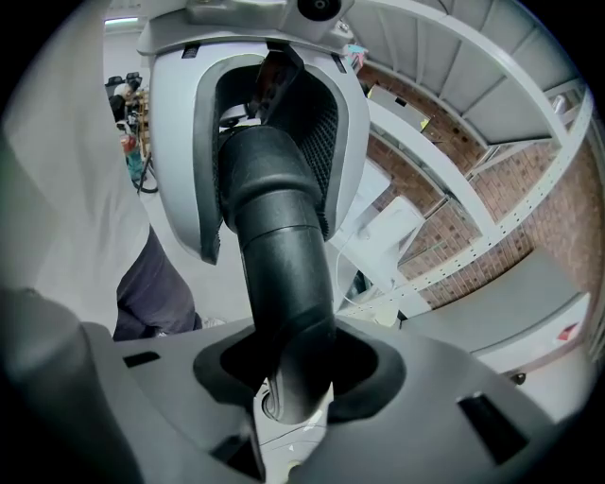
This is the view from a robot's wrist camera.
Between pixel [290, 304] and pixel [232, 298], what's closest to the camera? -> pixel [290, 304]
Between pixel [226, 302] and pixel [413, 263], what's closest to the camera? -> pixel [226, 302]
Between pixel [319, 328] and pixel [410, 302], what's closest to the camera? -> pixel [319, 328]
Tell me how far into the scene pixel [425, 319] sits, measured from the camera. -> approx. 38.9in
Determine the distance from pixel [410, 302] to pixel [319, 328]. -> approx. 62.1in
